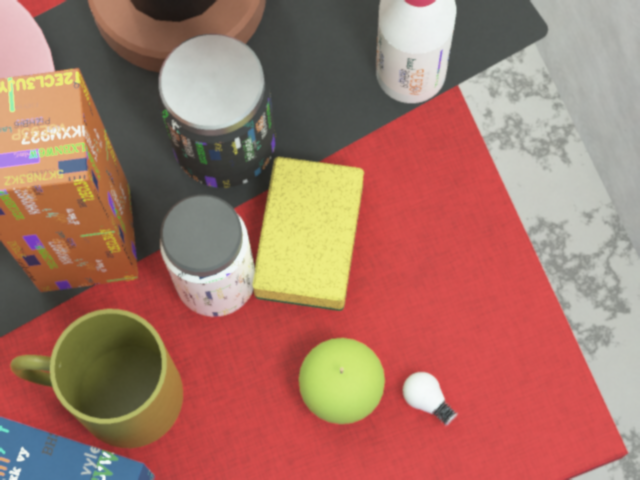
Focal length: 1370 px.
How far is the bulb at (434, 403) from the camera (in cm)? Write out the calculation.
Actual span ~ 4.3 cm
Edges: (408, 378), (451, 420)
Span in pixels = sqrt((451 - 408)**2 + (420 - 378)**2) = 60 px
Depth = focal length * actual span / span in pixels = 1370 * 4.3 / 60 = 98.2 cm
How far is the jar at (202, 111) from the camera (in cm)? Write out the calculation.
Actual span ~ 7.7 cm
Edges: (163, 117), (271, 103)
Span in pixels = sqrt((271 - 163)**2 + (117 - 103)**2) = 109 px
Depth = focal length * actual span / span in pixels = 1370 * 7.7 / 109 = 96.8 cm
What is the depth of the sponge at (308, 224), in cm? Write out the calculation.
Actual span ~ 10.7 cm
Edges: (297, 304), (318, 163)
Span in pixels = sqrt((318 - 297)**2 + (304 - 163)**2) = 143 px
Depth = focal length * actual span / span in pixels = 1370 * 10.7 / 143 = 102.5 cm
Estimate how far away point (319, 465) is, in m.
0.990
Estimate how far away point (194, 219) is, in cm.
92.9
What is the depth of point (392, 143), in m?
1.066
